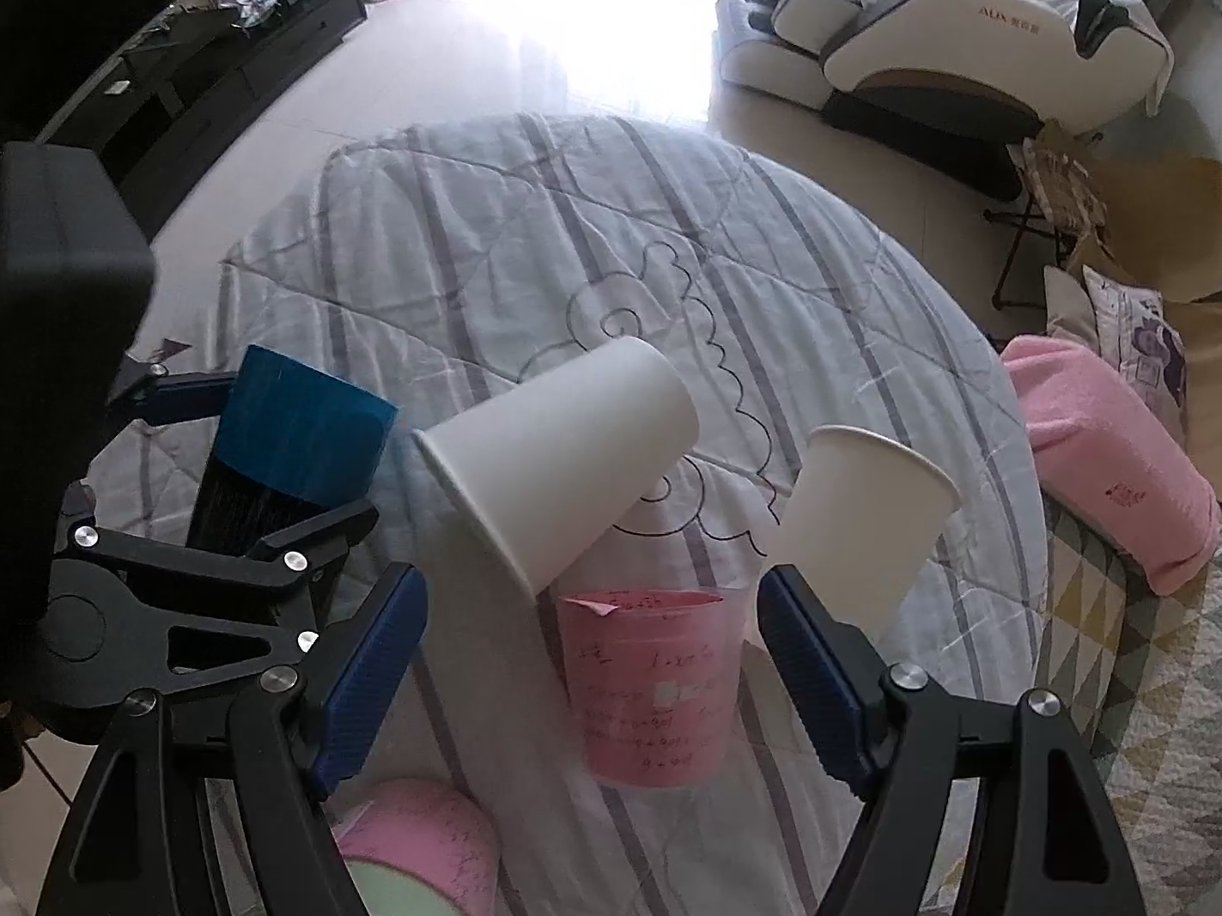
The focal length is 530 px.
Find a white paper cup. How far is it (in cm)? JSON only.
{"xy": [544, 465], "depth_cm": 16.0}
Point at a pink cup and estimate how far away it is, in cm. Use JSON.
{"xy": [653, 664], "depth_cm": 15.0}
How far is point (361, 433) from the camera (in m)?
0.170
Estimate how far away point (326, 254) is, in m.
0.241
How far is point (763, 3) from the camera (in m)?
1.131
